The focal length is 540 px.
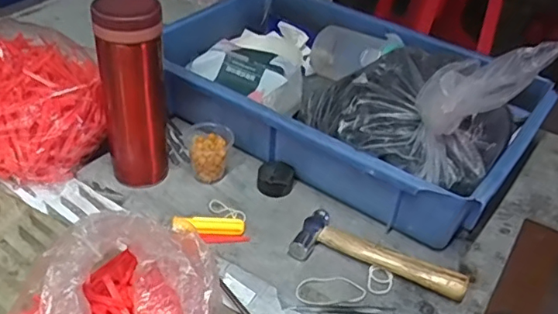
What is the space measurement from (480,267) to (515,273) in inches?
36.89

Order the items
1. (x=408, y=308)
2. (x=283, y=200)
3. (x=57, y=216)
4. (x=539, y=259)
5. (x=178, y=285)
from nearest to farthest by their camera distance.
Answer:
1. (x=178, y=285)
2. (x=408, y=308)
3. (x=57, y=216)
4. (x=283, y=200)
5. (x=539, y=259)

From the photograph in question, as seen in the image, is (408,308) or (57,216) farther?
(57,216)

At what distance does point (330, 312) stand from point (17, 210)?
0.317m

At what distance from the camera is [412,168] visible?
0.495 meters

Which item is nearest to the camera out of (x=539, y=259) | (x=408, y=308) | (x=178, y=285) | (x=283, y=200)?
(x=178, y=285)

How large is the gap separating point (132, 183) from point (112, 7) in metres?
0.186

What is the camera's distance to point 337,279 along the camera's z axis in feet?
1.593

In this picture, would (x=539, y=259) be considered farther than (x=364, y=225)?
Yes

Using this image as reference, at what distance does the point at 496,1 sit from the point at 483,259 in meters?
1.647

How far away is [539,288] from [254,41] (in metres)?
0.977

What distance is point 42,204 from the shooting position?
52.1 centimetres

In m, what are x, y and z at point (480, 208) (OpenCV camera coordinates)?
(0.176, 0.046, 0.480)

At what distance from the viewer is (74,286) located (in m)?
0.336

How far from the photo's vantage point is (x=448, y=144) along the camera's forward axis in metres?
0.503

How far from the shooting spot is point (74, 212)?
20.47 inches

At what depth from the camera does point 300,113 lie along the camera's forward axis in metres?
0.663

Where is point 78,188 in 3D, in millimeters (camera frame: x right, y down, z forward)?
(-208, 33, 547)

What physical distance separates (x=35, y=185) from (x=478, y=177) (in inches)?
17.00

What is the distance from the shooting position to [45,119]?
0.520 metres

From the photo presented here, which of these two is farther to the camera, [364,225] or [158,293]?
[364,225]

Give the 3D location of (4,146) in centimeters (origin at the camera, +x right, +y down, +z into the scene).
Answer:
(-27.3, -1.1, 52.2)

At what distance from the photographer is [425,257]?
0.516 meters
